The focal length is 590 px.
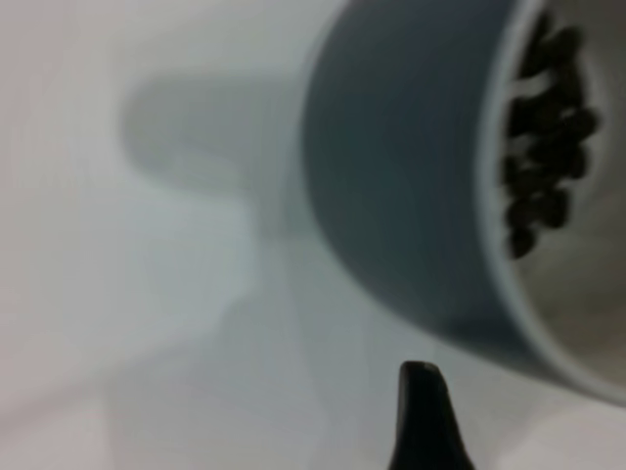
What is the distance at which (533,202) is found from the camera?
0.177 m

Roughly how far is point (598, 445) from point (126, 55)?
18.4 cm

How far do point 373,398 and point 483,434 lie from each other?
39 millimetres

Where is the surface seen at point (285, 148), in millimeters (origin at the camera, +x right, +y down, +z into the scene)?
(-6, -24, 156)

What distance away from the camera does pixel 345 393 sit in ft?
0.573

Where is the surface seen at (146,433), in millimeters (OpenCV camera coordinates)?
(-45, 53, 166)

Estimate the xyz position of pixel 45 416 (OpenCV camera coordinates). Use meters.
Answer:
(-0.070, 0.047, 0.159)

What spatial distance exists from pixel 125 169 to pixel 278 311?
5.5 cm

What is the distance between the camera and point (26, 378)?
0.513 ft

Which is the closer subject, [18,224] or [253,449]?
[18,224]

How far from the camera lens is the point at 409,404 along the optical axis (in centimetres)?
10.5

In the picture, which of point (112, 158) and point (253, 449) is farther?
point (253, 449)

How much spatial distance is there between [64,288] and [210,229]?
0.040 m

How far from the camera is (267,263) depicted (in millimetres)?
162

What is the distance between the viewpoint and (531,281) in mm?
182

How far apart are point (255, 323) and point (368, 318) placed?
3.2 centimetres

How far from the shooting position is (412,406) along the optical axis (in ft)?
0.342

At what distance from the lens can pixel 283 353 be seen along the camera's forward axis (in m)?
0.168

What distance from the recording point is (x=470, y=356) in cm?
18.0

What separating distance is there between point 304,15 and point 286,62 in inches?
0.49
